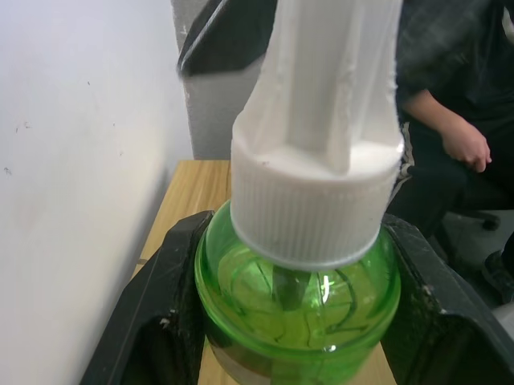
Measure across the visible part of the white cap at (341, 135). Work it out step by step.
Physical span ≈ 3.0 cm
Edge pixels: (233, 135), (400, 135)
Span in the image = 400 − 233 = 167 px
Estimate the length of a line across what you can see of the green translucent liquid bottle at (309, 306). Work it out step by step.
Physical span ≈ 3.9 cm
Edge pixels: (198, 287), (391, 321)
Span in the image = √((391 − 198)² + (321 − 287)²) = 196 px
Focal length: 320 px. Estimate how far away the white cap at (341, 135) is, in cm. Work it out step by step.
Distance from the camera = focal length × physical span ÷ span in the image = 320 × 3.0 ÷ 167 = 5.7 cm
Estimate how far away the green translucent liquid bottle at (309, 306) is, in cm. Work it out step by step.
Distance from the camera = focal length × physical span ÷ span in the image = 320 × 3.9 ÷ 196 = 6.4 cm
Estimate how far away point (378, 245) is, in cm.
6.5
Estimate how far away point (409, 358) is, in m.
0.065
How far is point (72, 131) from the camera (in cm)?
31.5
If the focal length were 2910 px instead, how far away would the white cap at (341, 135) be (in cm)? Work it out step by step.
Distance from the camera = focal length × physical span ÷ span in the image = 2910 × 3.0 ÷ 167 = 52.3 cm
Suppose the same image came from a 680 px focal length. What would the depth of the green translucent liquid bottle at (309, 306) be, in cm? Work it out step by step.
Distance from the camera = focal length × physical span ÷ span in the image = 680 × 3.9 ÷ 196 = 13.5 cm
